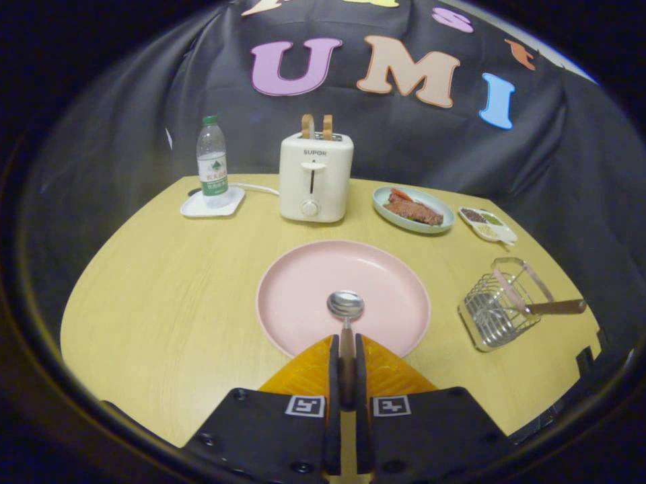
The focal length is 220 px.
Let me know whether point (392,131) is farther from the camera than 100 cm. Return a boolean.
False
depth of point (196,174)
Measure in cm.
71.9 cm.
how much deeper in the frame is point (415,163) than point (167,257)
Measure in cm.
41.1 cm.
